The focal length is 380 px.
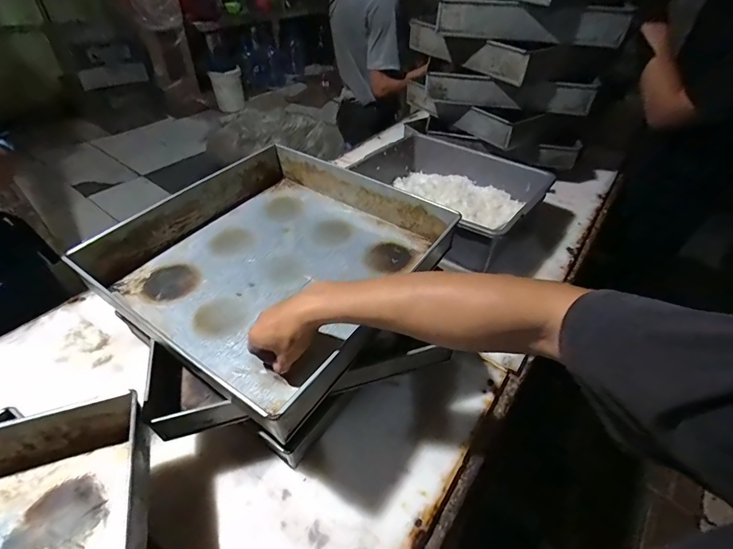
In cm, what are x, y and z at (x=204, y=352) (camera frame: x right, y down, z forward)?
(-20.9, 10.1, 48.5)

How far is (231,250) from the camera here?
62.0cm

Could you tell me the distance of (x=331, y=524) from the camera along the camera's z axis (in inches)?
17.70

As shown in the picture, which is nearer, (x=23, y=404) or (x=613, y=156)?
(x=23, y=404)

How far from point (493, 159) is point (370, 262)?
0.474 m

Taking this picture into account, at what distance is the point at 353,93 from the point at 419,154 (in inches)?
25.82

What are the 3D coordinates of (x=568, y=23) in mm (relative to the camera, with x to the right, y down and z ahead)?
(450, -562, 840)

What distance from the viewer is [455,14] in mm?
847

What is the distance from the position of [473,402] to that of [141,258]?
0.560 metres

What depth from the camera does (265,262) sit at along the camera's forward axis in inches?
23.92

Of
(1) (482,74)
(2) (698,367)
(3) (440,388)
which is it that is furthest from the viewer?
(1) (482,74)

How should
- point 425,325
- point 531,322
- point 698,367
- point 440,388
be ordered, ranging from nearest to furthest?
point 698,367, point 531,322, point 425,325, point 440,388

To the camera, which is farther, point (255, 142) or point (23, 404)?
point (255, 142)

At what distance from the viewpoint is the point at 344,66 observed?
56.44 inches

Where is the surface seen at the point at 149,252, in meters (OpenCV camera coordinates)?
(-0.350, -0.036, 0.607)

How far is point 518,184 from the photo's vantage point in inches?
34.14

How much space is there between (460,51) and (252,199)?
2.092 feet

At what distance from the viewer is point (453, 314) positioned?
1.068 feet

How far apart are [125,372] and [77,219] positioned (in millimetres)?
2218

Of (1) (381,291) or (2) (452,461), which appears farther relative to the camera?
(2) (452,461)

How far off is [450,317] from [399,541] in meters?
0.293

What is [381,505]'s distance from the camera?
0.464m

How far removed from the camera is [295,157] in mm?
731
